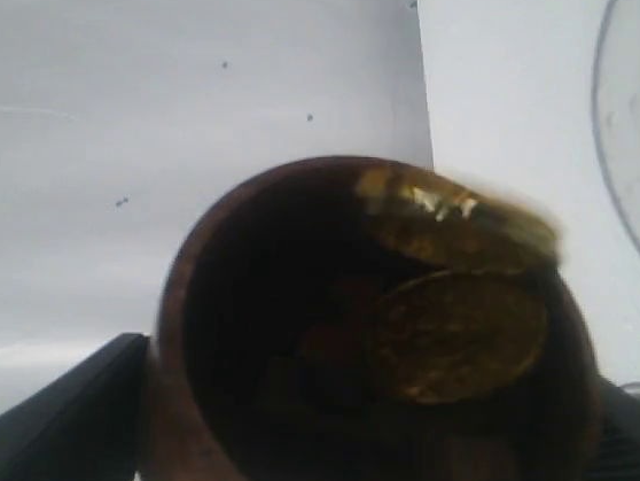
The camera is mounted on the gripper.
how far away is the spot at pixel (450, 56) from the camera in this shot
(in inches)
About 17.3 inches.
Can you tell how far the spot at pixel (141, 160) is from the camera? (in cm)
About 47.3 centimeters.
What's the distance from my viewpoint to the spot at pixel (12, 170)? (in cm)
About 44.5 centimeters.
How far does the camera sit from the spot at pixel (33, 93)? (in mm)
About 428 millimeters.
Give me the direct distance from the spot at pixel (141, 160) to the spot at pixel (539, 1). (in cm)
About 32.2 centimeters.
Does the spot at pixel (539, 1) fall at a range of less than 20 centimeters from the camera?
No.
